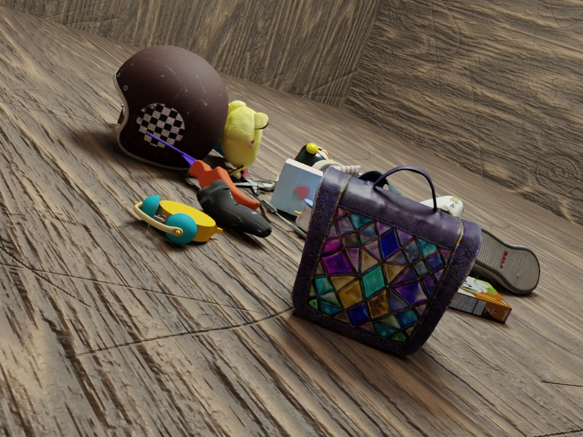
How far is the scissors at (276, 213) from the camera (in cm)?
101.2
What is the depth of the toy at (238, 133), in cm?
120.4
